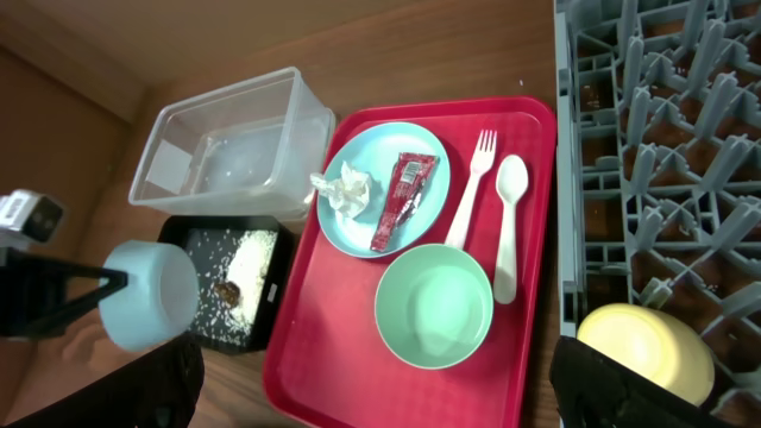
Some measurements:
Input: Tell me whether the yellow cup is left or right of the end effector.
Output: right
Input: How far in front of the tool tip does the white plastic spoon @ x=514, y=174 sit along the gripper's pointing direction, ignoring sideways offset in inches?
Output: 13.0 inches
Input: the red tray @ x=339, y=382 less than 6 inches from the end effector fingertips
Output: no
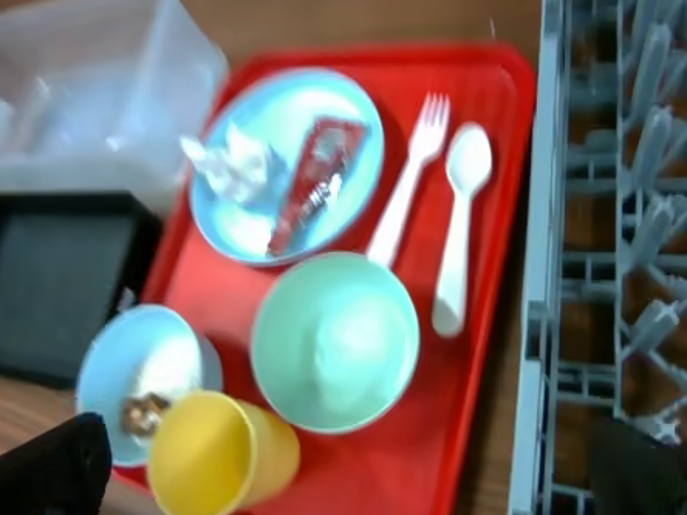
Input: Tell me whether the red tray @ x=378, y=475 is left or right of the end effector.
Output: right
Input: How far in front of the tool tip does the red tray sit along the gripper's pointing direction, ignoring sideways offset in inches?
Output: 6.9 inches
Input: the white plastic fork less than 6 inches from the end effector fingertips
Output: no
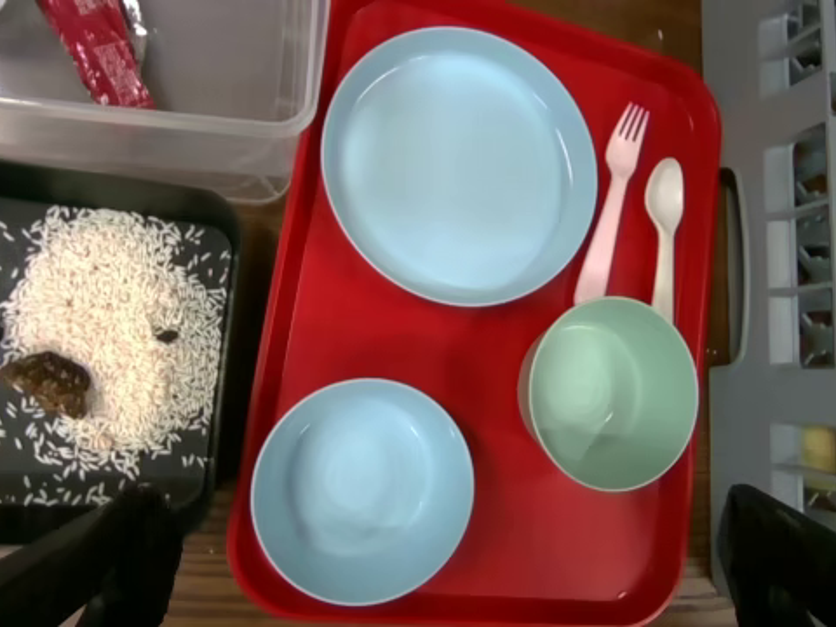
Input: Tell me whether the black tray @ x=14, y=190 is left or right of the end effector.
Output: left
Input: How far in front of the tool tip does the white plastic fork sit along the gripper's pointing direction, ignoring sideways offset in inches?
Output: 14.1 inches
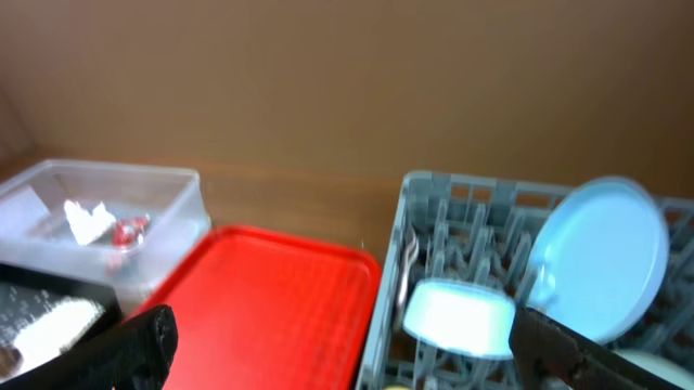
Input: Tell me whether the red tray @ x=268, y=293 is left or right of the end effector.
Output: left
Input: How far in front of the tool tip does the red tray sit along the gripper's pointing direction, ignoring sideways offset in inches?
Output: 12.6 inches
